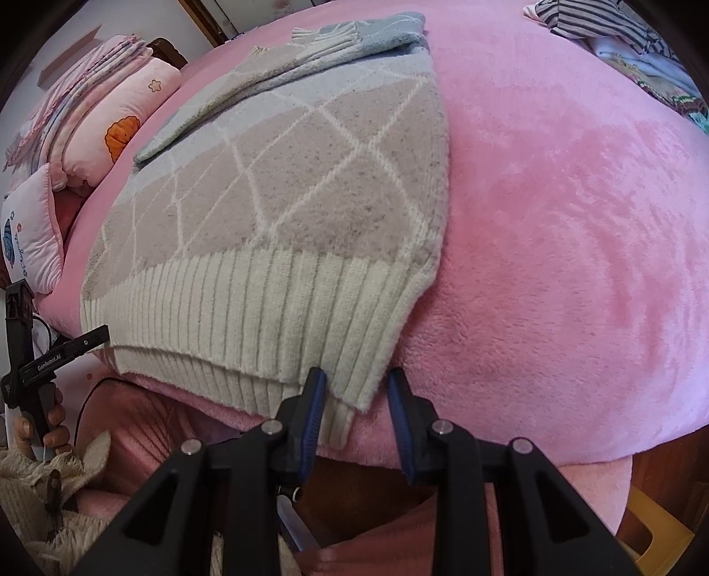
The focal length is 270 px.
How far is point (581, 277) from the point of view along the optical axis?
8.5 cm

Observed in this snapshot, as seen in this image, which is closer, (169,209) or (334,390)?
(334,390)

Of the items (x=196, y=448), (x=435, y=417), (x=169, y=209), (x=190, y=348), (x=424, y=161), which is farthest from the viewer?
(x=169, y=209)

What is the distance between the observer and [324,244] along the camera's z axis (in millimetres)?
115

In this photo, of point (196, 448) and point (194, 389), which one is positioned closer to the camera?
point (196, 448)

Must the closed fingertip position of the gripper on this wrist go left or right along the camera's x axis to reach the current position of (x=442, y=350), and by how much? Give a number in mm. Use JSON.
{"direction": "right", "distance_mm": 33}

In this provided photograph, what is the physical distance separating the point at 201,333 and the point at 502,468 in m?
0.15

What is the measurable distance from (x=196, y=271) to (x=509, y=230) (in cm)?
16.8

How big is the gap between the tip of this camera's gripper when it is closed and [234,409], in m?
0.08

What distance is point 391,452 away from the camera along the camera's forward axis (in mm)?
113

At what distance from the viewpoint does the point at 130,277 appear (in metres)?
0.18

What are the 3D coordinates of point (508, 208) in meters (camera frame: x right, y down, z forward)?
(0.069, -0.044, 0.103)

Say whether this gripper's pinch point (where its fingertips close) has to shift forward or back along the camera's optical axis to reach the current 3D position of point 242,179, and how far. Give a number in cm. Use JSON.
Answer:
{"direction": "forward", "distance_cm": 2.7}

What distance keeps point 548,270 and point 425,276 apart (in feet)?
0.18

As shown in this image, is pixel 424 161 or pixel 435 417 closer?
pixel 435 417

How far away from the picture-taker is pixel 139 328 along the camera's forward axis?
15.9 centimetres

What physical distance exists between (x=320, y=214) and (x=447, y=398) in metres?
0.10

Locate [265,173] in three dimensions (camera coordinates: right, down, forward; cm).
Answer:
(-5.6, -8.3, 14.8)

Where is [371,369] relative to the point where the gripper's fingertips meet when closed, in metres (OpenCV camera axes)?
(0.005, -0.012, -0.027)

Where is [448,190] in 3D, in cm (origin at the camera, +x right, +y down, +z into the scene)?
(4.4, -5.4, 11.4)

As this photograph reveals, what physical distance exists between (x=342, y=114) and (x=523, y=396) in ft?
0.61

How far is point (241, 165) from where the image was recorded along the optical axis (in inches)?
6.42

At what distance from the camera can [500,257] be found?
0.10 meters

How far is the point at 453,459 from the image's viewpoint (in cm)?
6.2

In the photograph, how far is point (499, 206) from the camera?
105 mm

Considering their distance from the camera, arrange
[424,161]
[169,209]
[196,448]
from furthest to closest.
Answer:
[169,209] → [424,161] → [196,448]

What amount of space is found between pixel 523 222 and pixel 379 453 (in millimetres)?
126
